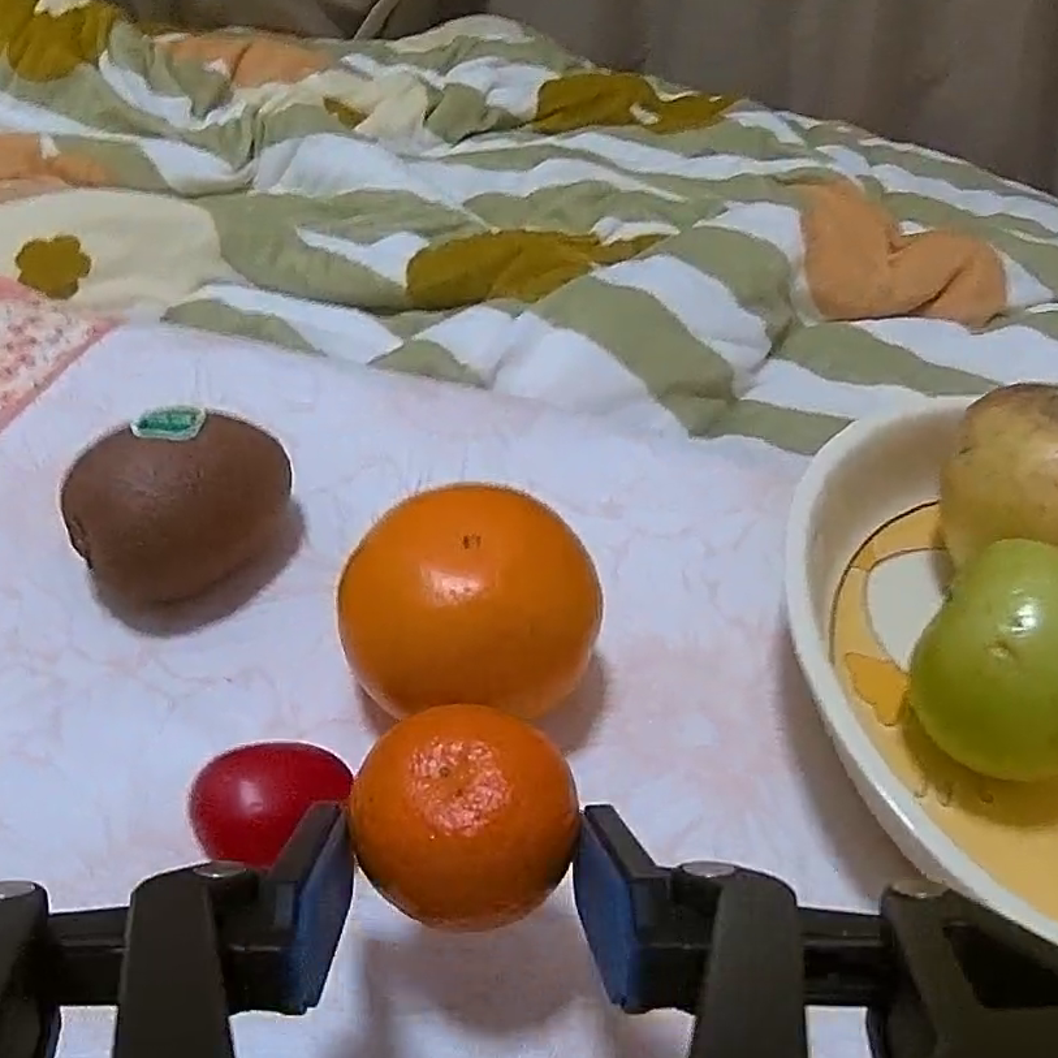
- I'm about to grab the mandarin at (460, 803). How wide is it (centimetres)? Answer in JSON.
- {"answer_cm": 3.3}
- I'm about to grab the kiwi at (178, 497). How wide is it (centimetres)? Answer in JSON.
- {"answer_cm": 6.0}
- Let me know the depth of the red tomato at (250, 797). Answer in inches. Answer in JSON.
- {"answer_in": 7.4}
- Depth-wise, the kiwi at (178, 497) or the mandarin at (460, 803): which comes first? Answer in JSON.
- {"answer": "mandarin"}
